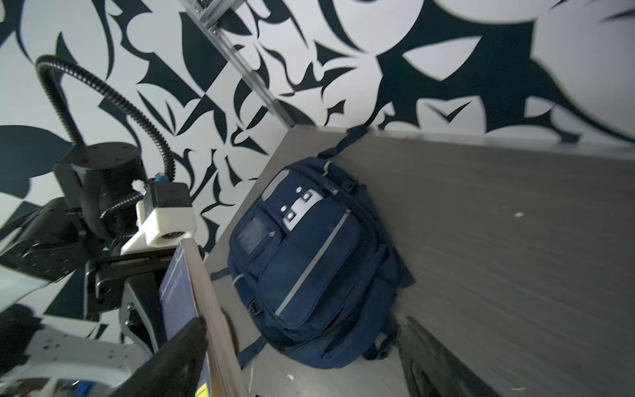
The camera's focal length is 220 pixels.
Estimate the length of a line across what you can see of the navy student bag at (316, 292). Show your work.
Physical size ≈ 45.0 cm
Endpoints: (279, 172), (340, 367)
Size in the image = sqrt((340 - 279)^2 + (367 - 172)^2) = 204 px
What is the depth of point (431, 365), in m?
0.070
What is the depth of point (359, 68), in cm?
49.3
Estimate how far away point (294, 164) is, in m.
0.637
